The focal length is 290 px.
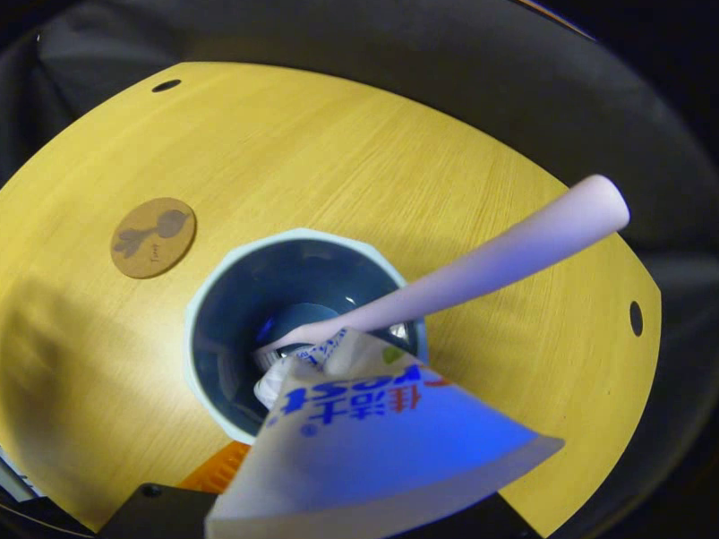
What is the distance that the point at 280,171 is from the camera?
0.813ft

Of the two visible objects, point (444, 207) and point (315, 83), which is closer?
point (444, 207)

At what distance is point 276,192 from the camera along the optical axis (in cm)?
23.7

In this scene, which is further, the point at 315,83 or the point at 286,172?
the point at 315,83

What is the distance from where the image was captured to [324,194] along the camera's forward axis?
0.242 m

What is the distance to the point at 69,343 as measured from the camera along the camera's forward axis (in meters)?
0.145

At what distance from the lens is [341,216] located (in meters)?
0.235

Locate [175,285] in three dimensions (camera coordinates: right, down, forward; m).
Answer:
(-0.140, 0.011, 0.189)

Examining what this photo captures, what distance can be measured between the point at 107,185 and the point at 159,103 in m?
0.196

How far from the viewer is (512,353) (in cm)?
20.6

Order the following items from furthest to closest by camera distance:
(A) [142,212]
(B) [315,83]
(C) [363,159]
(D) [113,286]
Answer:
(B) [315,83]
(C) [363,159]
(A) [142,212]
(D) [113,286]

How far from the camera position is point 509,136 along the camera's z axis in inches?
13.20

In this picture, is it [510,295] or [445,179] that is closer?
[510,295]

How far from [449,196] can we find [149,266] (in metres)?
0.280

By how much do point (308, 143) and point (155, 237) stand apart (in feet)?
0.599

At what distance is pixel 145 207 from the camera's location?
0.689 feet

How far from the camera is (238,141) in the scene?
0.855ft

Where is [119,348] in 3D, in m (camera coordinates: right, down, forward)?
(-0.185, 0.067, 0.157)

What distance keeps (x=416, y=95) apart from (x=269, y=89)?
21.0cm

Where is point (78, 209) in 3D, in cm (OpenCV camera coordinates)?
(-30.5, -9.1, 19.7)

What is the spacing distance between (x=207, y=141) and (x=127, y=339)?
244mm

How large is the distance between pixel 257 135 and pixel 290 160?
6.3 cm

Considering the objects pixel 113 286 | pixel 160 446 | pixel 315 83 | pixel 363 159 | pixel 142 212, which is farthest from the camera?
pixel 315 83
